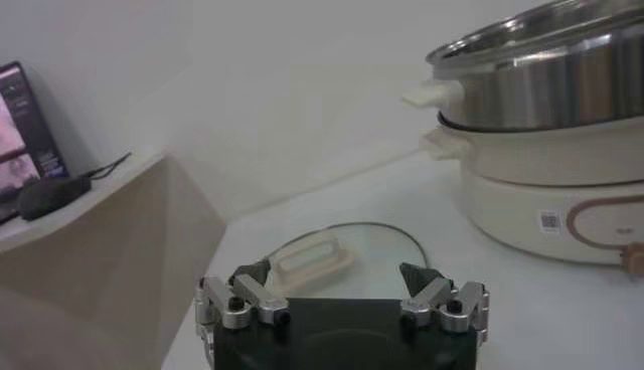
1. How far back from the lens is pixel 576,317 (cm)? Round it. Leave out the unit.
28
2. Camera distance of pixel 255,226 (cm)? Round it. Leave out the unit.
67
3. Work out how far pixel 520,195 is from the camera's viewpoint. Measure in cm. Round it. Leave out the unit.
31
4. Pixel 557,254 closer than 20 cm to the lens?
no
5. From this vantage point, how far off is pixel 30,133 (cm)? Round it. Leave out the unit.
62
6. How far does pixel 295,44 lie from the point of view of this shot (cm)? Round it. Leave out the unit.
63
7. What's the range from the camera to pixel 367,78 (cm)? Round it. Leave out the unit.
66
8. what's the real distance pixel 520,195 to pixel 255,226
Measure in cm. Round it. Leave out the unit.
49
